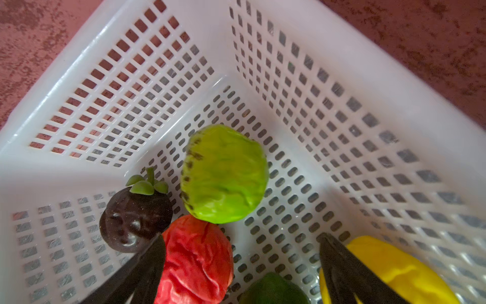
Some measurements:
(1) Looking at this photo, what's the depth of the yellow-green fruit near column 225, row 169? A rough figure will do. Use a full sentence.
Solution: The depth of the yellow-green fruit near column 225, row 169 is 116 millimetres.
(2) Required end-effector translation to the green fruit near column 272, row 290? A rough figure will do. Use a full sentence.
Solution: Your fingertips get to the green fruit near column 272, row 290 if you move the hand 24 millimetres to the right, 50 millimetres down and 3 millimetres forward.
(3) For the TCP to reach the red fruit near column 196, row 279, what translation is needed in the TCP frame? A rough figure will do. Use a full sentence.
Solution: Using the gripper's own axes, the move from the fingertips to the red fruit near column 196, row 279 is 29 millimetres to the left, 43 millimetres down and 7 millimetres forward.
(4) To aim straight at the yellow-green fruit near column 225, row 169, how far up or down in the gripper's own frame should the gripper travel? A rough figure will do. Use a full sentence.
Solution: According to the wrist camera, the yellow-green fruit near column 225, row 169 sits relative to the claw's center line at 23 millimetres up.
(5) Give the lateral move that would center the gripper on the yellow-green fruit near column 225, row 169. A rough figure will do. Use a full sentence.
Solution: Relative to the jaws, the side-to-side position of the yellow-green fruit near column 225, row 169 is 9 millimetres to the left.
